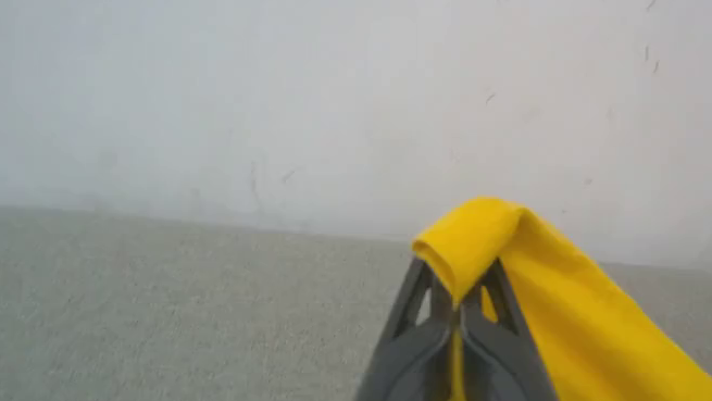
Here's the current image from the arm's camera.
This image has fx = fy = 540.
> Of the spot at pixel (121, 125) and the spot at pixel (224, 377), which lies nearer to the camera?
the spot at pixel (224, 377)
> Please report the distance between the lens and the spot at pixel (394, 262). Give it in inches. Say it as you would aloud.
seventeen inches
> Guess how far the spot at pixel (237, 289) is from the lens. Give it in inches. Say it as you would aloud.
sixteen inches
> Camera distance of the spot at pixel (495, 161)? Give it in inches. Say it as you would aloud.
twenty-four inches
